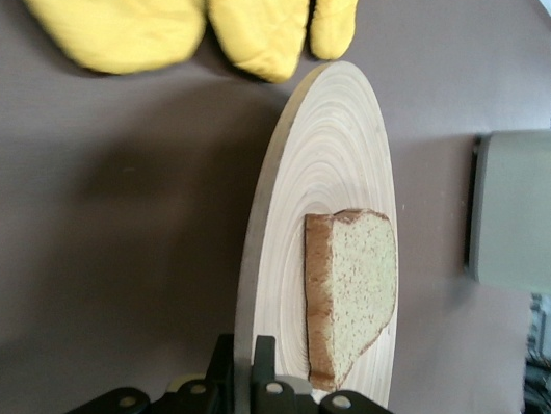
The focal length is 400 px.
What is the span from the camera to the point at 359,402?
0.11 meters

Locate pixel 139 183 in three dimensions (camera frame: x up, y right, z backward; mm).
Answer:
(12, -72, -213)

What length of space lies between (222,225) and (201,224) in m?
0.02

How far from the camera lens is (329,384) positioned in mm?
256

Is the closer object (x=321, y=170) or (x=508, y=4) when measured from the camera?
(x=321, y=170)

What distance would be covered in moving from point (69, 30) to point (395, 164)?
1.132 feet

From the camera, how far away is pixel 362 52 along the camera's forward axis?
373 millimetres

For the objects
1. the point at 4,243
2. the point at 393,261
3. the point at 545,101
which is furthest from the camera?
the point at 545,101

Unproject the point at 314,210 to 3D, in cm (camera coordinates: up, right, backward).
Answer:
(-0.3, 2.5, -26.1)

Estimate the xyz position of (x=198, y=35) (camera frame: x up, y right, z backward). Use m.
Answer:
(0.091, -0.041, -0.216)

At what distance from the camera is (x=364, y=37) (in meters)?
0.38

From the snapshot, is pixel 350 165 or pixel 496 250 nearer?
pixel 350 165

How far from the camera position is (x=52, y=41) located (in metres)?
0.18

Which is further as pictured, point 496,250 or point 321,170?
point 496,250

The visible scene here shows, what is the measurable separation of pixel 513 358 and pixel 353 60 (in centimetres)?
100.3

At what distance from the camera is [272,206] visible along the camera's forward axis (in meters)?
0.17

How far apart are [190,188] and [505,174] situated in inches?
20.97

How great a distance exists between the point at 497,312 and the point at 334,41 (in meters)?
0.78

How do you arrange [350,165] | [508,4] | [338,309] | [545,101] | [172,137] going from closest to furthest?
[172,137], [338,309], [350,165], [508,4], [545,101]

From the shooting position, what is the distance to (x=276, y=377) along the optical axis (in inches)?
5.25

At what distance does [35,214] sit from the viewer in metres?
0.18

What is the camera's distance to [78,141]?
0.619 feet

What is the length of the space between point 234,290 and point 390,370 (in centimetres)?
18.7
